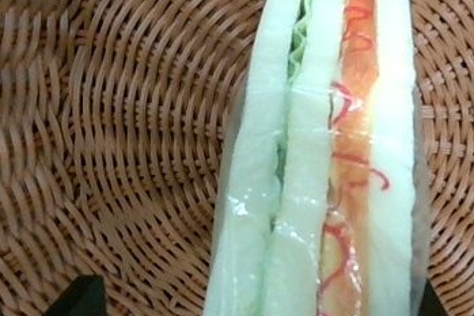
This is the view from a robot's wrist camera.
Relative to the gripper, is the basket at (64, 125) on the left? (Y/N) Answer: Y
Robot self-check: advance 40mm in gripper direction; still short of the basket? (Y/N) Answer: Y
How far across, left or right, is the sandwich from the jaws? [millimetres] Answer: right 16mm
which way in the cam pic up or down so the jaws face the basket Answer: up
Compute the depth of the sandwich in camera coordinates. [millimetres] Answer: approx. 131mm
